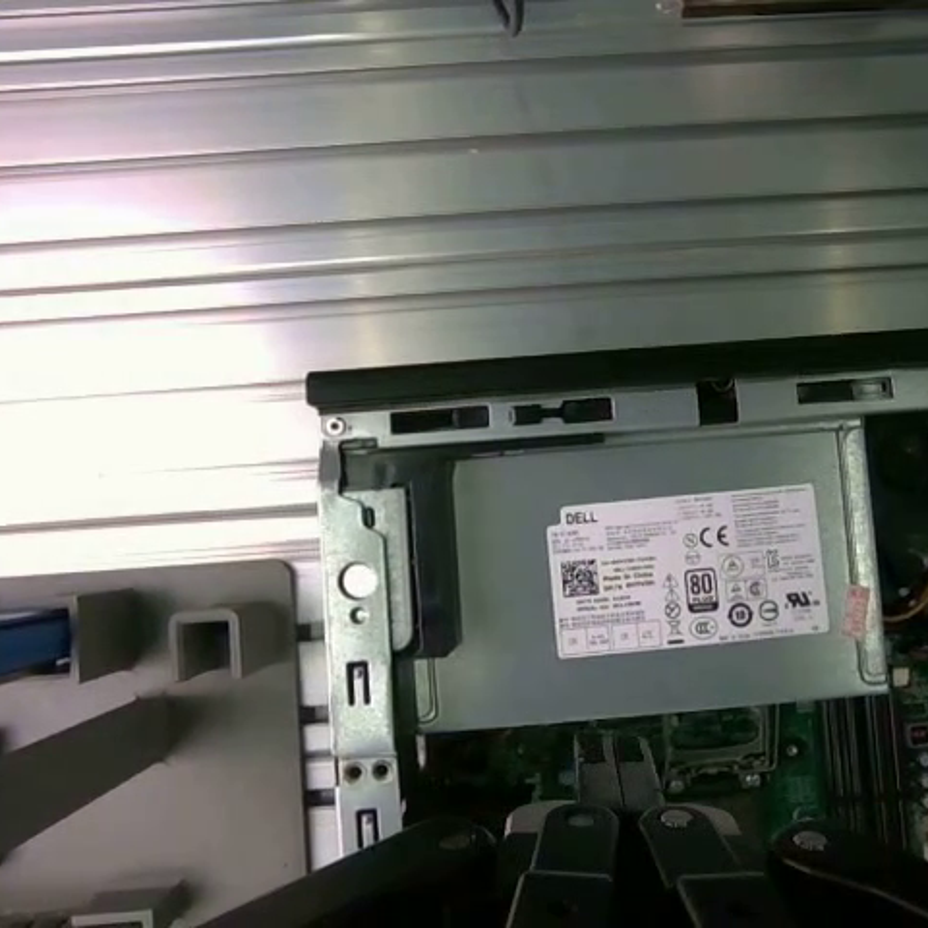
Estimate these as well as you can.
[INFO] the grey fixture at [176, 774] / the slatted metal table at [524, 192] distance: 329 millimeters.
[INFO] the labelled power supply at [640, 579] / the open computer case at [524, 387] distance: 63 millimeters.
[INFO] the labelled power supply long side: 134 millimeters.
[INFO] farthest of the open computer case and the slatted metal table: The slatted metal table.
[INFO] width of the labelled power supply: 89 millimeters.
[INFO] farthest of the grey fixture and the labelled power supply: The grey fixture.
